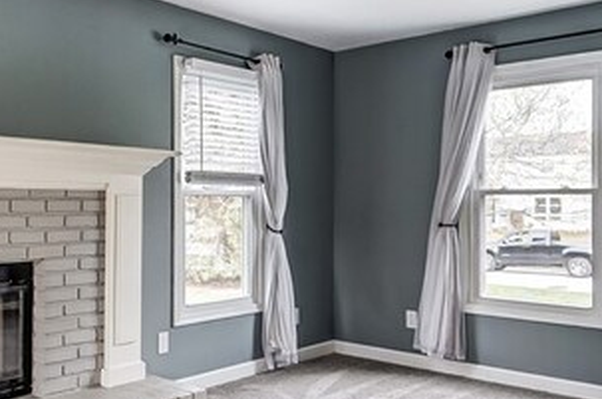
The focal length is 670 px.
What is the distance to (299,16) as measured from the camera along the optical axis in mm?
4579

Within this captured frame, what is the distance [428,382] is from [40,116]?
3166mm

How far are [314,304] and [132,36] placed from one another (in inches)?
104

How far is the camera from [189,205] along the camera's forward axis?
14.2ft

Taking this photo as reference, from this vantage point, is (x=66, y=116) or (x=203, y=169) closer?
(x=66, y=116)

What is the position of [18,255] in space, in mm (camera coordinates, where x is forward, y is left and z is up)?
(3176, 1425, -282)

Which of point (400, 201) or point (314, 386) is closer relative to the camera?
point (314, 386)

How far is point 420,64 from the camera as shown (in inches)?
207

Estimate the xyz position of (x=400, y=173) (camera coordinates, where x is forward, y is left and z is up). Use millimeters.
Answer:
(5332, -726, 194)

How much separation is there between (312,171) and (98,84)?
221cm

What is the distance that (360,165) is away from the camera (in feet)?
18.1

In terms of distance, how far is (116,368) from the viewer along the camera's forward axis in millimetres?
3516

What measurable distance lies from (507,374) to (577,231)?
41.9 inches

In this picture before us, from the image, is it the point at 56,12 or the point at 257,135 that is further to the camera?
the point at 257,135

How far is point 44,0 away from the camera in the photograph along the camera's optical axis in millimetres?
3364

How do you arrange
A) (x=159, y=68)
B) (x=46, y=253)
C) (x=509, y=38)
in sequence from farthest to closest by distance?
(x=509, y=38) > (x=159, y=68) > (x=46, y=253)

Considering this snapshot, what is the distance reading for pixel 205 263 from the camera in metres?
4.46

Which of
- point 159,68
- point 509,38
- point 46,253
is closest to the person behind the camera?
point 46,253

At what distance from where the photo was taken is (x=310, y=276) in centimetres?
541

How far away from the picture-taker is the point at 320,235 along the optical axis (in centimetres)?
552

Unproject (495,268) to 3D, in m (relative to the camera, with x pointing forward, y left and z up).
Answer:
(4.99, -1.32, -0.49)

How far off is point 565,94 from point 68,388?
3636mm

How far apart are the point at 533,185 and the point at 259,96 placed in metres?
1.93
